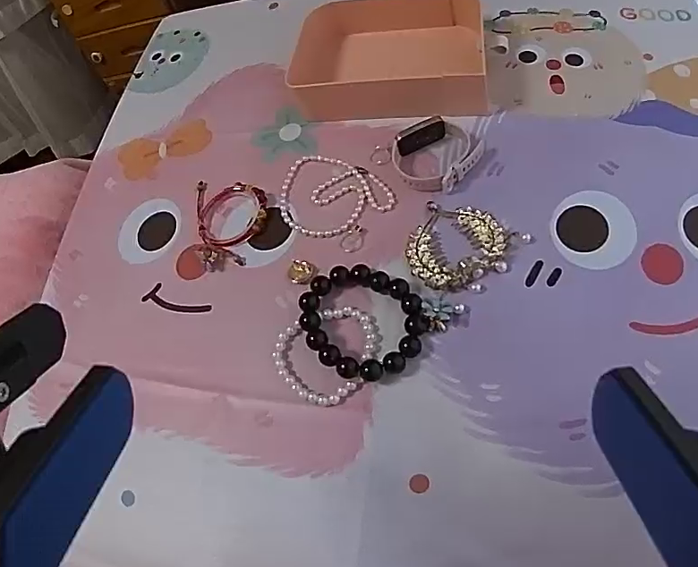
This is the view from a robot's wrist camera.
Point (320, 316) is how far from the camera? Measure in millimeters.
391 millimeters

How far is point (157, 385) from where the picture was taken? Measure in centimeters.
40.4 centimeters

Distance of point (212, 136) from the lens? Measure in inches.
20.1 inches

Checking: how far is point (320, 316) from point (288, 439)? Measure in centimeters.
9.1 centimeters

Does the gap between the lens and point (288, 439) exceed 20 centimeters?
yep

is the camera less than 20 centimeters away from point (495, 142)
nope

